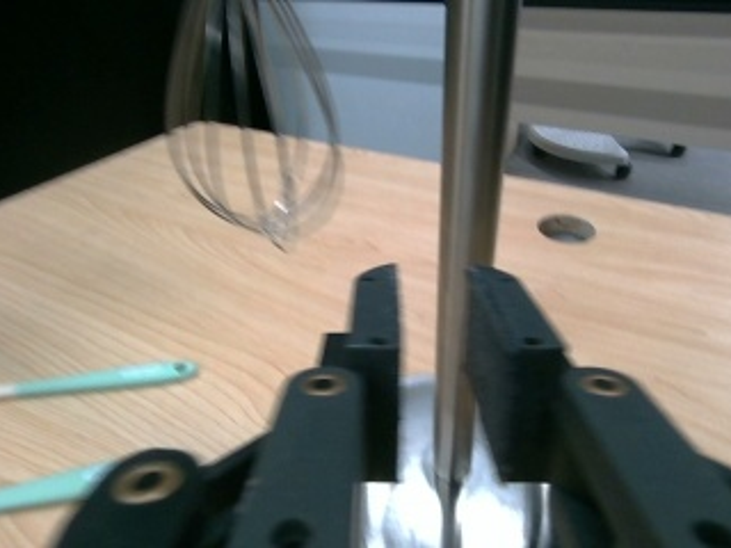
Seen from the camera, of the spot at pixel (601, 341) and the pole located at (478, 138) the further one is the spot at pixel (601, 341).
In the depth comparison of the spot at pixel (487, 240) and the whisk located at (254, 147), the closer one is the spot at pixel (487, 240).
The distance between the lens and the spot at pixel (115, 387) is 31.1 centimeters.
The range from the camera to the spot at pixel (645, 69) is 118.7 centimeters.
